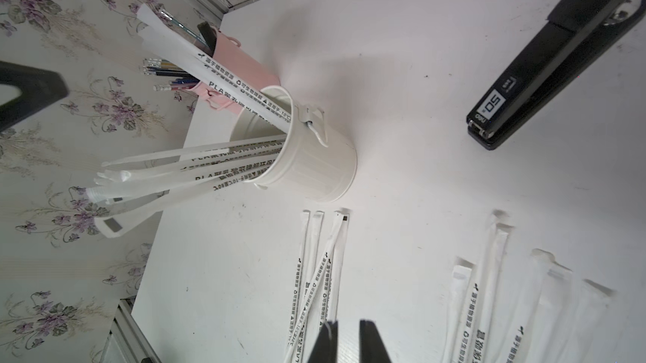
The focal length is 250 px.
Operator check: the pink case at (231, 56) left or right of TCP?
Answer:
left
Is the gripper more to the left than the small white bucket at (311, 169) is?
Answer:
No
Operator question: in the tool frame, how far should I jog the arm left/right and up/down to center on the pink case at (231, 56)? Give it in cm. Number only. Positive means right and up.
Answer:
[-16.4, +8.6]
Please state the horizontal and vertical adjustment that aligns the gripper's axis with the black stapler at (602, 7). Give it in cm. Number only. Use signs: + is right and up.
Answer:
[+17.1, +11.4]
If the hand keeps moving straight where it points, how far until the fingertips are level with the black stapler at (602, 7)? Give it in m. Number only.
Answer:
0.140
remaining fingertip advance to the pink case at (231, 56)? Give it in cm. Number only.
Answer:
34.2
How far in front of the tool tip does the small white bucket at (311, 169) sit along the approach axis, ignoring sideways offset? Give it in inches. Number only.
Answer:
7.0
